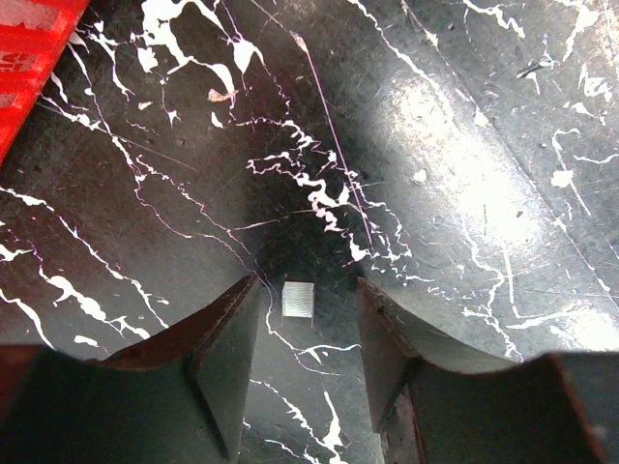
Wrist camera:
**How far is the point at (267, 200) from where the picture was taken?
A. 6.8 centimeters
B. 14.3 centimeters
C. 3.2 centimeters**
B

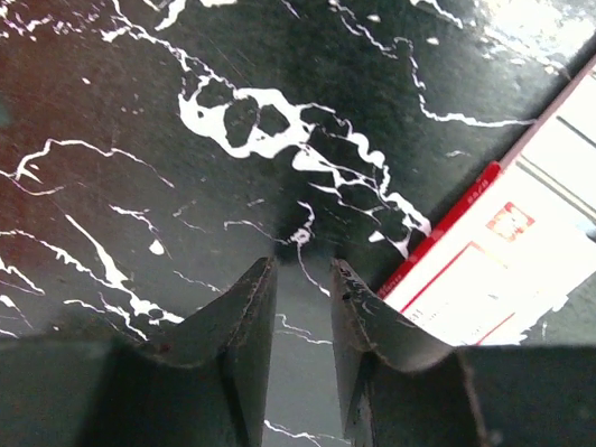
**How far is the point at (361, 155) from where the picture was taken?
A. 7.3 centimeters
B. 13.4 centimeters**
B

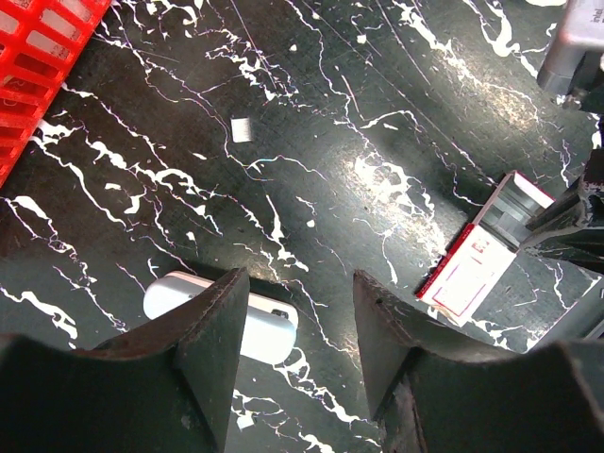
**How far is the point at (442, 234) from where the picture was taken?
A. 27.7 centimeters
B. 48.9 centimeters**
A

